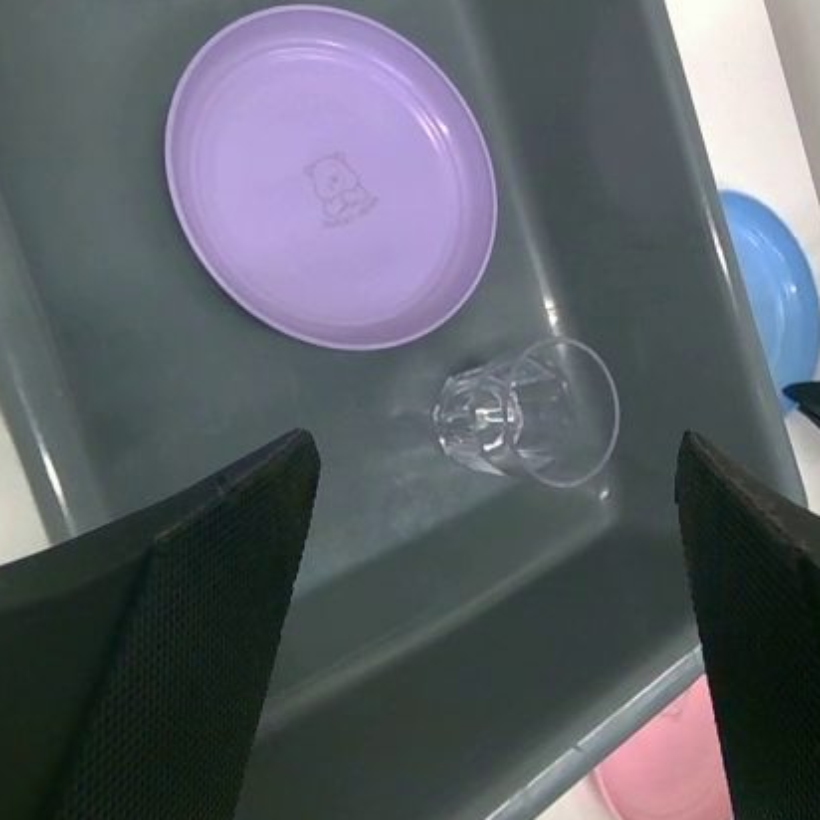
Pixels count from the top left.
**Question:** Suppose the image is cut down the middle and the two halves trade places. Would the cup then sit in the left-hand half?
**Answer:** yes

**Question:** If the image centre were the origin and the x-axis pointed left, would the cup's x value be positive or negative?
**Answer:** negative

